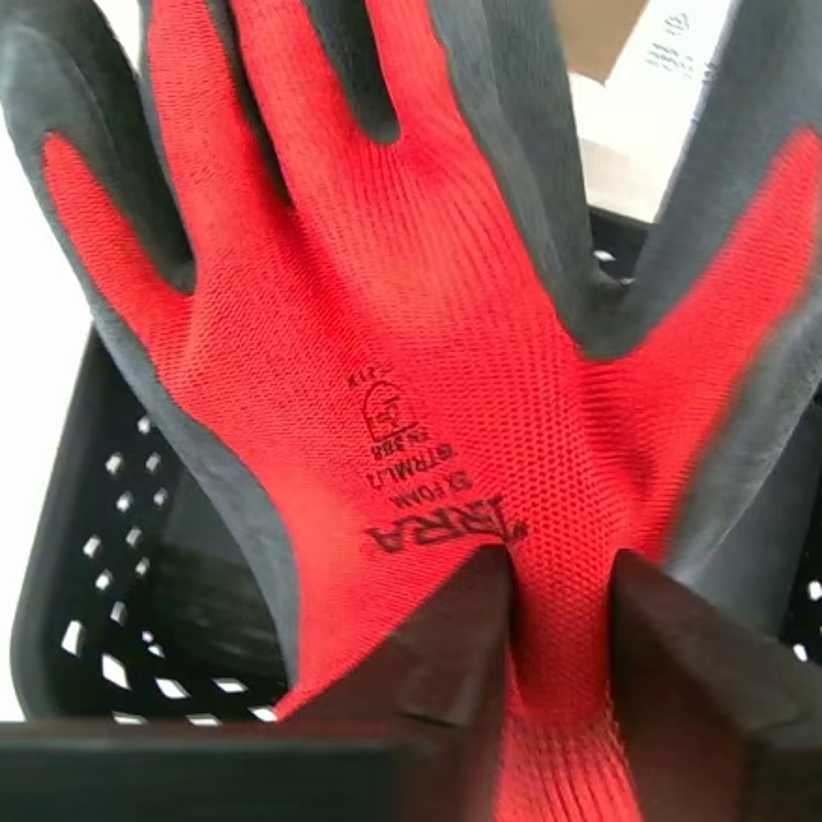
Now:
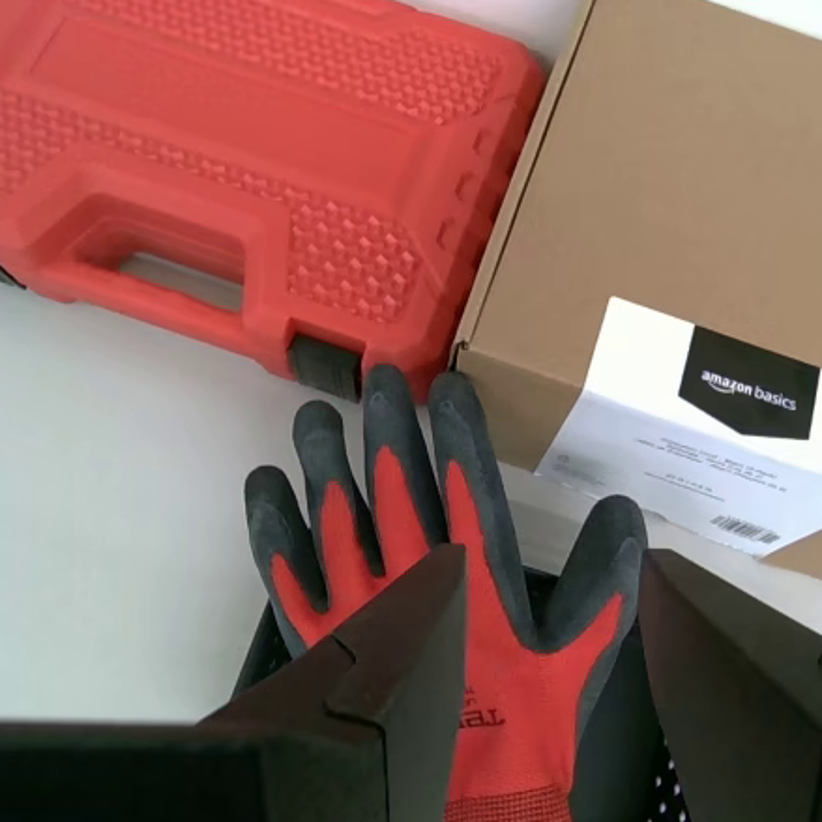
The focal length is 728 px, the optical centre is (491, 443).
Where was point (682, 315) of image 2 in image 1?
out of view
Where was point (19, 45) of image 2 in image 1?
out of view
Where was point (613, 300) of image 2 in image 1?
out of view
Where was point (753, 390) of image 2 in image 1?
out of view
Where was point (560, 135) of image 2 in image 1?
out of view
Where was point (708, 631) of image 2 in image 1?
on the gripper
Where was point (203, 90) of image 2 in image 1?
out of view
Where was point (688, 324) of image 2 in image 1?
out of view
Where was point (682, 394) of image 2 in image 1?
out of view
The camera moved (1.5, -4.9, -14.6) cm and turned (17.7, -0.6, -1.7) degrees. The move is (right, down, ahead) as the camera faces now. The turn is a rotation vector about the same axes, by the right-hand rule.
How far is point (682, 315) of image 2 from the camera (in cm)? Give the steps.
In image 1: out of view, so can't triangulate
Depth by eye ≈ 27.8 cm
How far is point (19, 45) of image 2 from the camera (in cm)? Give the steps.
In image 1: out of view, so can't triangulate
Depth by eye ≈ 34.0 cm
